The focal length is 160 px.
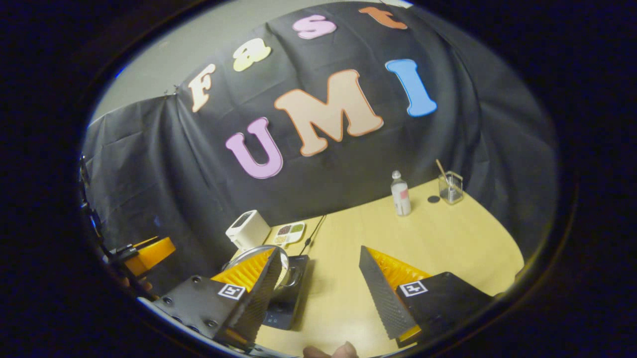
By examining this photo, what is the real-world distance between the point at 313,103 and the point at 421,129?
469mm

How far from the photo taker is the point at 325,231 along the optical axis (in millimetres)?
676

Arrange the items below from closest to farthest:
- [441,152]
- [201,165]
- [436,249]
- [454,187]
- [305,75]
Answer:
[436,249]
[454,187]
[305,75]
[441,152]
[201,165]

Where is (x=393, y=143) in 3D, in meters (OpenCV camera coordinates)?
(0.307, -0.183, 0.592)

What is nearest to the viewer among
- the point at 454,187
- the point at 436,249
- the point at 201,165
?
the point at 436,249

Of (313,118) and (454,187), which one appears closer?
(454,187)

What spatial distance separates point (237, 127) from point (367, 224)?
2.501 ft

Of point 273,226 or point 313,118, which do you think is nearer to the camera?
point 313,118

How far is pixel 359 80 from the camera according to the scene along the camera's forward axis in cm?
48.9

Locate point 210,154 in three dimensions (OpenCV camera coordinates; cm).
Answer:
(-60.3, -17.7, 72.5)

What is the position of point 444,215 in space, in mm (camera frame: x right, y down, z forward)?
(453, 133, 438)

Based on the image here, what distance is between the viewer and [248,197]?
814 mm

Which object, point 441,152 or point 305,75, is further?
point 441,152

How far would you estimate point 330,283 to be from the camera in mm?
395

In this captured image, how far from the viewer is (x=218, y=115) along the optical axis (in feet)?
2.046

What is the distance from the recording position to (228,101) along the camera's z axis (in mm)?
590

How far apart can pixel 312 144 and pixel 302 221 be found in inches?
18.03

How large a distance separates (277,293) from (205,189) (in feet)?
2.593

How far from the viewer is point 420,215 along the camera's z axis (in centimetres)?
50.7

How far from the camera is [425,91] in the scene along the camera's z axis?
455mm

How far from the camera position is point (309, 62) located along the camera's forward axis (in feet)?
1.560

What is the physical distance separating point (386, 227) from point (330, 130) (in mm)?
479

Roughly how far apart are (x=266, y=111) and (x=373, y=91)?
0.454 m
